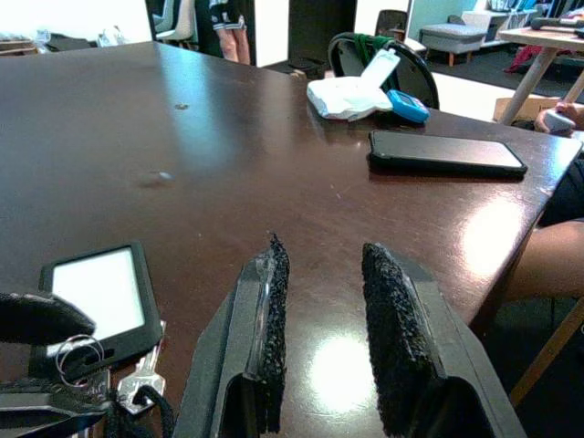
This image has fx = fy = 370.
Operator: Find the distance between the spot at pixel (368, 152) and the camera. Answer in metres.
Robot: Roughly 0.444m.
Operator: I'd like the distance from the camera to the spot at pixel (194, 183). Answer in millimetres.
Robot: Close to 382mm.
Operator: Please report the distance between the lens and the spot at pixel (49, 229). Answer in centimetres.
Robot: Approximately 31.0cm.
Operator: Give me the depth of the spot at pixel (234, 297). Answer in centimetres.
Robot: Approximately 8.2cm.
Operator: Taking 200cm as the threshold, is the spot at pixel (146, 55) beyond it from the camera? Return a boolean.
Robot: false
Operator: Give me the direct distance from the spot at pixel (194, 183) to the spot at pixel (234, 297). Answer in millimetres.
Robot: 316mm
